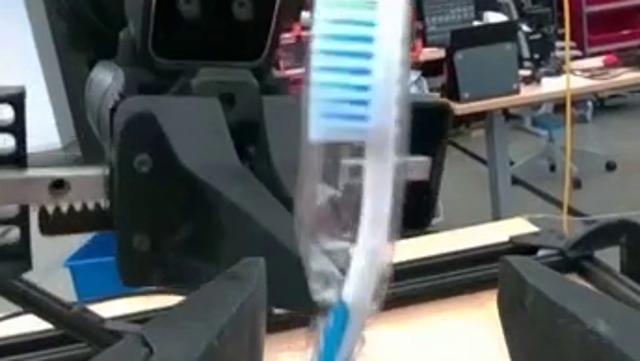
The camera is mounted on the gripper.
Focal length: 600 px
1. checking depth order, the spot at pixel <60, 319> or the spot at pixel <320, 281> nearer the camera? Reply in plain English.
The spot at pixel <320, 281> sits closer.
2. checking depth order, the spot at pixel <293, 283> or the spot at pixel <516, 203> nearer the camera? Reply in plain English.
The spot at pixel <293, 283> sits closer.
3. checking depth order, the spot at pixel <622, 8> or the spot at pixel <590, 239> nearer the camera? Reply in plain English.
The spot at pixel <590, 239> sits closer.
